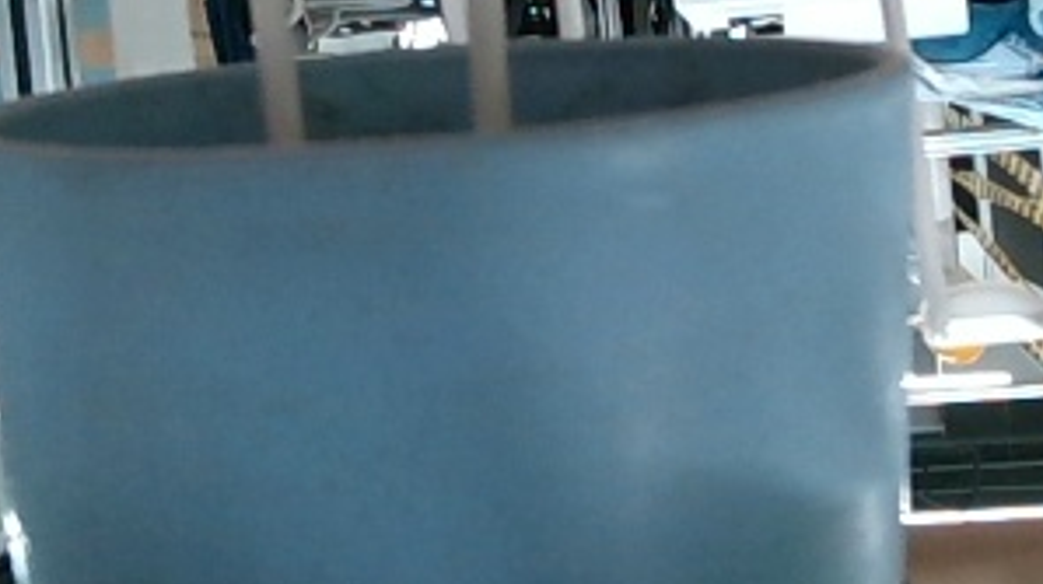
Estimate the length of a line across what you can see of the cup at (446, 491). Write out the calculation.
Real size ~ 6.5 cm
Edge pixels: (8, 491), (901, 491)
Apparent size = 901 - 8 = 893 px
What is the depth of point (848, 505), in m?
0.096
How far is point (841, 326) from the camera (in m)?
0.092
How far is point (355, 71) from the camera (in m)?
0.137
